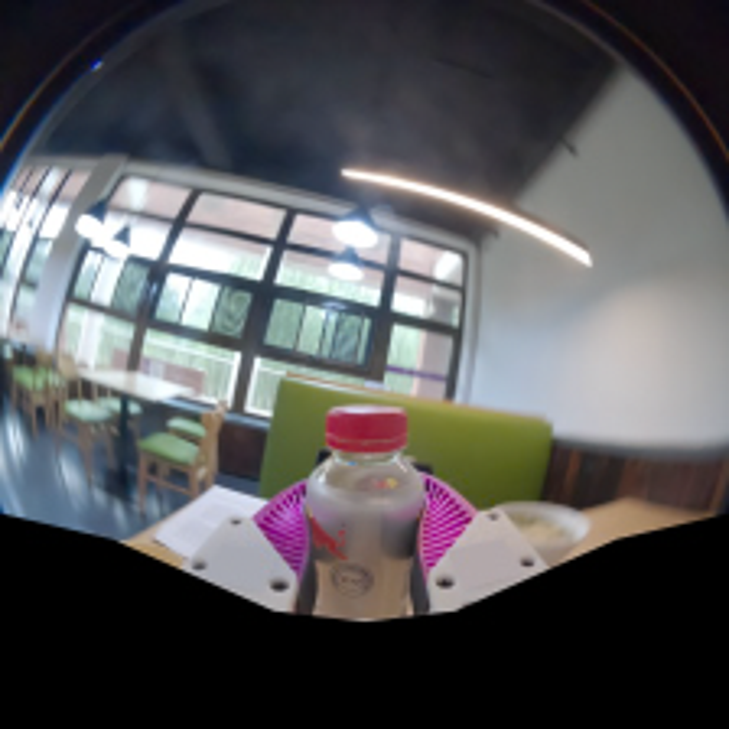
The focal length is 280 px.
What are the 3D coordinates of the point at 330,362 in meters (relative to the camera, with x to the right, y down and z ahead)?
(-0.359, -0.001, 2.824)

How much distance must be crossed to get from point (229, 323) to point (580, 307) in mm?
2913

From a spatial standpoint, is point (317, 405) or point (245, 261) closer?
point (317, 405)

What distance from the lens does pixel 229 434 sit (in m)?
2.286

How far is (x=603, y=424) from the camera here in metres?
0.941

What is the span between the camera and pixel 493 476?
121.5 cm

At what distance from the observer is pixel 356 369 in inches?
113.01

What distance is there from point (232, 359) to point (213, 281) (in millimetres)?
860

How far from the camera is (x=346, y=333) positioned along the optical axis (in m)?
2.890

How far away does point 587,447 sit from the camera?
98.9 cm

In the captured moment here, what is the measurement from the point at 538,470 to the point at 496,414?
1.424 ft

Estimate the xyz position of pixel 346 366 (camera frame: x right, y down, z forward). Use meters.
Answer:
(-0.198, 0.032, 2.855)

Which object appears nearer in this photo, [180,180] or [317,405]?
[317,405]

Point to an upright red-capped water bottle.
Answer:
(366, 515)

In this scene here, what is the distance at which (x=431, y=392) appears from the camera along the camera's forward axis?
2985mm

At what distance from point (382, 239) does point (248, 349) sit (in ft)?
6.304

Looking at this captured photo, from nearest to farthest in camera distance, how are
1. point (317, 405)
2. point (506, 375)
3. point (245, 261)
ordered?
point (317, 405)
point (506, 375)
point (245, 261)

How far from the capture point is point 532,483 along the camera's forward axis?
1.223 meters
